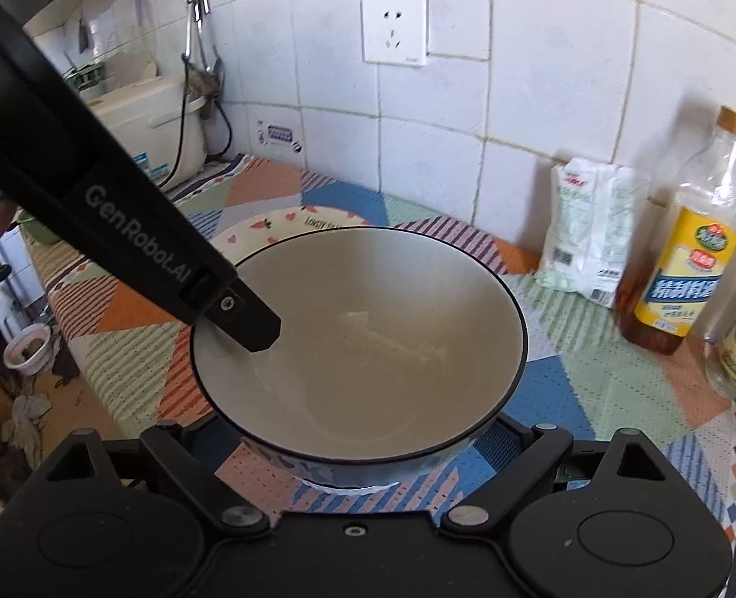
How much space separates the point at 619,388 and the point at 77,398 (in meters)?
1.686

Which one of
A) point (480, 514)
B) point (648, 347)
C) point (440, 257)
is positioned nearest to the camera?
point (480, 514)

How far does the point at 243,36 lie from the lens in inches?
20.44

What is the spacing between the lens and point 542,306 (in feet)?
1.243

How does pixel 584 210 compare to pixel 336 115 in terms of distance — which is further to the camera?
pixel 336 115

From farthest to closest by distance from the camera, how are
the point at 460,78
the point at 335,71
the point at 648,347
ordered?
1. the point at 335,71
2. the point at 460,78
3. the point at 648,347

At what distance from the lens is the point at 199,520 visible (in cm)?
5.4

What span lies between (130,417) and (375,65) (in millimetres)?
488

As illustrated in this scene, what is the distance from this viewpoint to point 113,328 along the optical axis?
37.2cm

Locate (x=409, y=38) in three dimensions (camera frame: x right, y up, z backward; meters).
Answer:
(0.051, 0.308, -0.376)

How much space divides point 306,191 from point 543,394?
440mm

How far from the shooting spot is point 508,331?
0.121m

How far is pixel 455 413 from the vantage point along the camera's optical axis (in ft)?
0.385

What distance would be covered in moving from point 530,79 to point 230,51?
1.706 ft

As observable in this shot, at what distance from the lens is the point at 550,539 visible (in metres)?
0.046

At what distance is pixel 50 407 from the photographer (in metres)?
1.142

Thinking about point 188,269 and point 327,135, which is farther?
point 327,135

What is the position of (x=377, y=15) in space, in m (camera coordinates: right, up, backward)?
(0.015, 0.348, -0.377)

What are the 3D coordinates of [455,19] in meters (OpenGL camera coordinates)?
(0.098, 0.309, -0.335)

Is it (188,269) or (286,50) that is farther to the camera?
(286,50)

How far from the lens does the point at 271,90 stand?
1.856 feet

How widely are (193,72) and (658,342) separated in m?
0.769

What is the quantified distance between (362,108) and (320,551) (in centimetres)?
53.2
